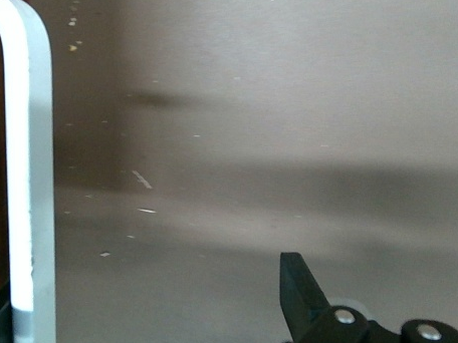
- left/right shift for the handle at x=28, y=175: 3 cm left
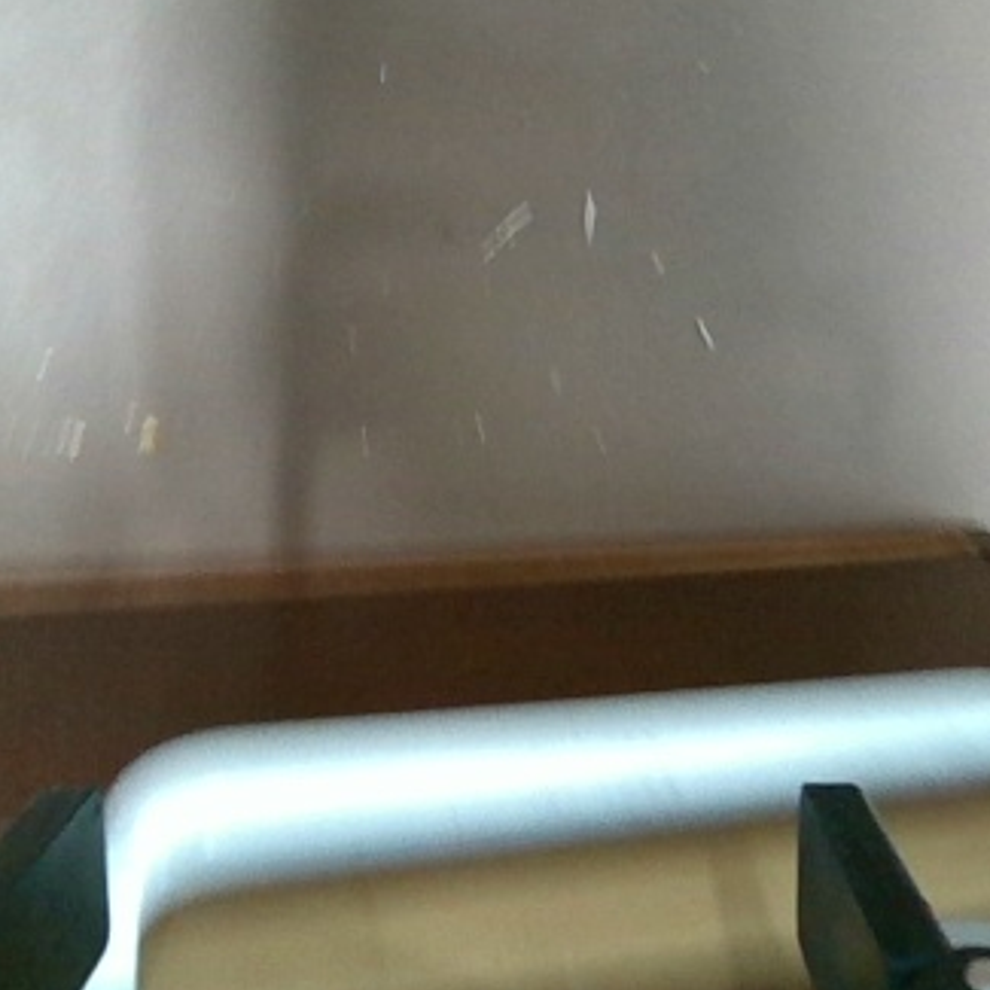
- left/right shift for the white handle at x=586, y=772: 2 cm right
